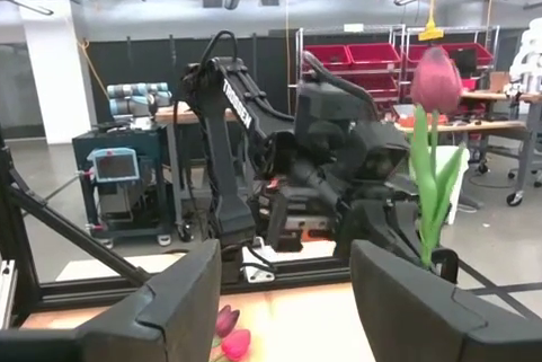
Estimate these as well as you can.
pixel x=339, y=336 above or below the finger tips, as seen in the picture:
below
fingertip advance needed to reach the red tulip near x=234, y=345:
12.0 in
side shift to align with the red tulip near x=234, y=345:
left by 1.4 in
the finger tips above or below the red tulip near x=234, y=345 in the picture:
above
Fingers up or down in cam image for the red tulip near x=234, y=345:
down
